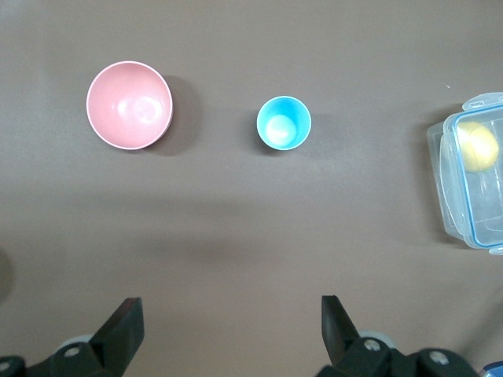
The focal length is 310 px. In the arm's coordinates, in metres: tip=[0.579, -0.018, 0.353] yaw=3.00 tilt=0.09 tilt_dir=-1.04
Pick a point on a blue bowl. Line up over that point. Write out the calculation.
Blue bowl: at (284, 119)
Where the gripper would land: (257, 215)
Gap right in the picture ~ 0.046 m
Gap up in the picture ~ 0.160 m
Picture right, in the arm's axes = (cos(yaw), sin(yaw)) = (cos(3.00), sin(3.00)) = (-0.990, 0.141)
Picture up, in the arm's axes = (-sin(yaw), cos(yaw)) = (-0.141, -0.990)
Move = gap right * picture right + gap up * picture up = 0.046 * (-0.990, 0.141) + 0.160 * (-0.141, -0.990) = (-0.068, -0.152) m
Target = tip + move = (0.579, -0.018) + (-0.068, -0.152) = (0.511, -0.170) m
Distance to move = sqrt((-0.068)**2 + (-0.152)**2) = 0.167 m
Lined up before moving (within 0.02 m)? 0.167 >= 0.02, so no
